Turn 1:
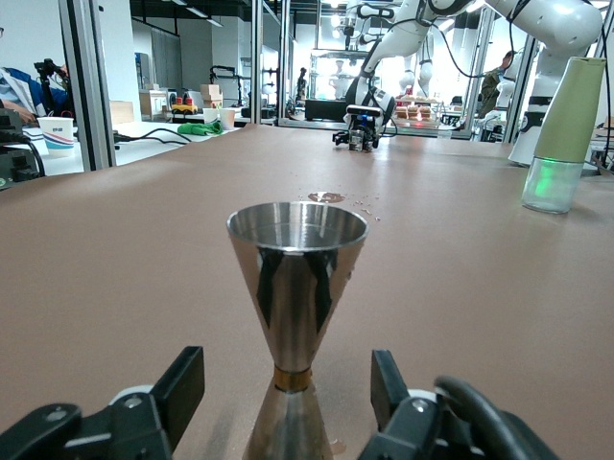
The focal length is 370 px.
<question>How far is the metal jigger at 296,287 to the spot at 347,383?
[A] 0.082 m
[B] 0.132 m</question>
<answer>B</answer>
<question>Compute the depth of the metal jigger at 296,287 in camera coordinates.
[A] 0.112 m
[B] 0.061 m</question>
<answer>A</answer>
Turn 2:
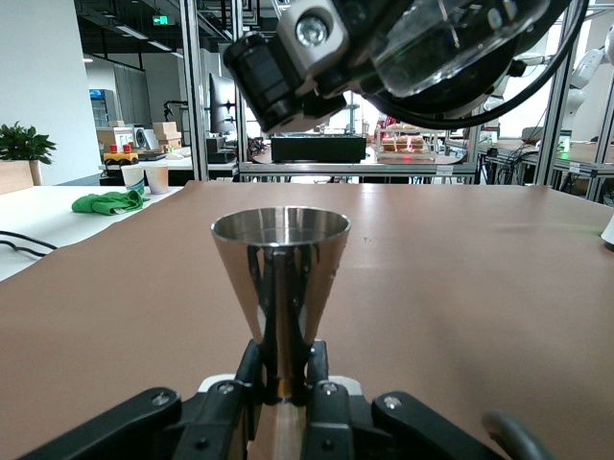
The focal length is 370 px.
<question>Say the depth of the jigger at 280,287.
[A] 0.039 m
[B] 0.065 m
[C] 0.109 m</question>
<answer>C</answer>
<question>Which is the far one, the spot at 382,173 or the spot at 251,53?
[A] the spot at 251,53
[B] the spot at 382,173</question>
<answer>B</answer>
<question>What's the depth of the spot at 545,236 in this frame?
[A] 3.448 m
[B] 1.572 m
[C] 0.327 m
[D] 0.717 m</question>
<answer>D</answer>
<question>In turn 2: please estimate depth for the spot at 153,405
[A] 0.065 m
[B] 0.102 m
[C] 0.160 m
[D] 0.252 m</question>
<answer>B</answer>
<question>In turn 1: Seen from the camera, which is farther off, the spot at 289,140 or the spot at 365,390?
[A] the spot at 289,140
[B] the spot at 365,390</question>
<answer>A</answer>
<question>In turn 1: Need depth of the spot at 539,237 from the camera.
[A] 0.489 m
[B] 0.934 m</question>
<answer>A</answer>
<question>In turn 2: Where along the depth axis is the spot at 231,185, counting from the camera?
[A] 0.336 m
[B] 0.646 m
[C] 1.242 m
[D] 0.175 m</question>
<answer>C</answer>
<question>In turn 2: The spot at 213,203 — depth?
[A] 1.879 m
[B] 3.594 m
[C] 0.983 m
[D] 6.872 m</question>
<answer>C</answer>
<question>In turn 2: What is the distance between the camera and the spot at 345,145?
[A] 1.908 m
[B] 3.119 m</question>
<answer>A</answer>
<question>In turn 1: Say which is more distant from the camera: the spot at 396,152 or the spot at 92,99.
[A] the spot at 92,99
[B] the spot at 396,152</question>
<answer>B</answer>
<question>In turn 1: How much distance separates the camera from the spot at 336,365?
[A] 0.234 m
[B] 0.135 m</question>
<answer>A</answer>
